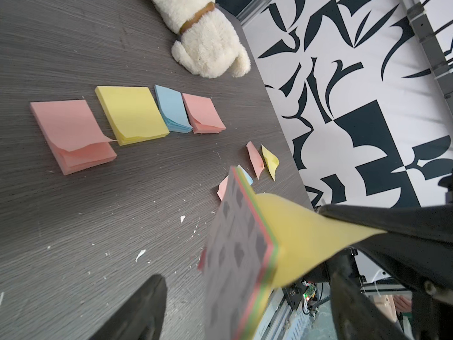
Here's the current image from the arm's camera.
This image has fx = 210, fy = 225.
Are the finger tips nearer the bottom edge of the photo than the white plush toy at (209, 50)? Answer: Yes.
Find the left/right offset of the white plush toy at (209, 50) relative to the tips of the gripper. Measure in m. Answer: 0.063 m left or so.
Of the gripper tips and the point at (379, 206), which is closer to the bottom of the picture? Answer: The gripper tips are nearer the bottom of the picture than the point at (379, 206).
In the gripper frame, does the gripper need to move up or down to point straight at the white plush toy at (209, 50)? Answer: In the tool frame, the vertical direction toward the white plush toy at (209, 50) is up.
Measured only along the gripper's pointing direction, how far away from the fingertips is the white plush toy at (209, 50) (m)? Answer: The white plush toy at (209, 50) is 0.386 m ahead.
